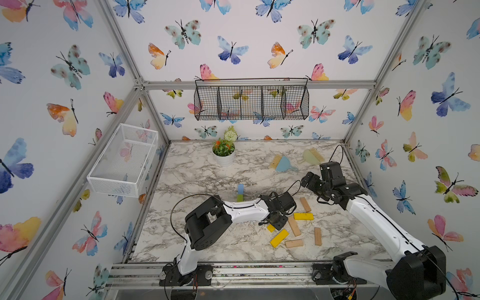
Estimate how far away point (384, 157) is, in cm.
93.3
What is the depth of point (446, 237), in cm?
63.6
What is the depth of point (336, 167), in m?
0.628
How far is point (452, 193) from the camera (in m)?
0.612
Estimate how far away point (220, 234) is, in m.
0.499
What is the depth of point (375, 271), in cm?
51.4
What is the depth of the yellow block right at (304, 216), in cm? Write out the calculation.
Edges: (294, 216), (314, 216)
True size: about 9.5 cm
Apparent size = 314 - 294 = 20 px
Focal length: about 190 px
Distance from the camera = focal length * true size / apparent size = 190 * 9.5 / 20 = 90.2 cm
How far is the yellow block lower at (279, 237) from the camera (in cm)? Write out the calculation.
Edges: (272, 244), (286, 230)
True size: about 9.1 cm
Apparent size = sqrt((286 - 272)^2 + (244 - 230)^2) = 20 px
Distance from the camera = focal length * true size / apparent size = 190 * 9.1 / 20 = 86.5 cm
